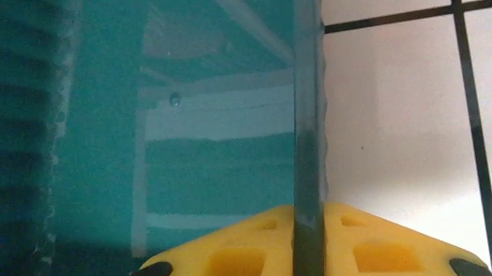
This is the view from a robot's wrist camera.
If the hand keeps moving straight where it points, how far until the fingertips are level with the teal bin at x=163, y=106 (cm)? 8.3 cm along the approach axis.
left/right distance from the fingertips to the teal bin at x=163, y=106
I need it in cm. I'd say 6.6 cm to the left.
